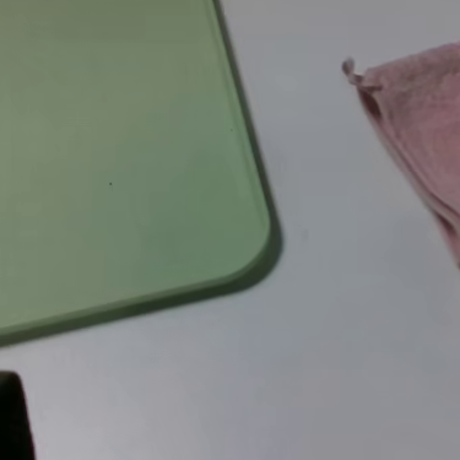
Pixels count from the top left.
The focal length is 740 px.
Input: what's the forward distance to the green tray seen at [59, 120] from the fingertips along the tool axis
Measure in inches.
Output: 14.1 in forward.
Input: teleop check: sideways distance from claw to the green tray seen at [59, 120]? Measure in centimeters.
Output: Roughly 15.8 cm to the left.
